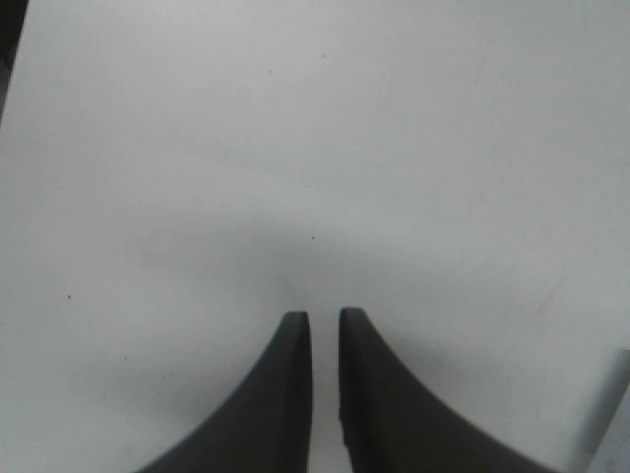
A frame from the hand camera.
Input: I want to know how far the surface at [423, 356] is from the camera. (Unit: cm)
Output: 24.3 cm
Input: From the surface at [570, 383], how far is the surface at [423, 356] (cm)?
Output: 8.3 cm
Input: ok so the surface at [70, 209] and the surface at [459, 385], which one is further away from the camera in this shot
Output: The surface at [459, 385]
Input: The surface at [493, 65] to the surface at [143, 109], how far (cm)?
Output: 15.4 cm
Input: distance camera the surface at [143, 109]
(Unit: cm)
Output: 20.6 cm
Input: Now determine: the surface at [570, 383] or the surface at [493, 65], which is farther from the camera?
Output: The surface at [570, 383]
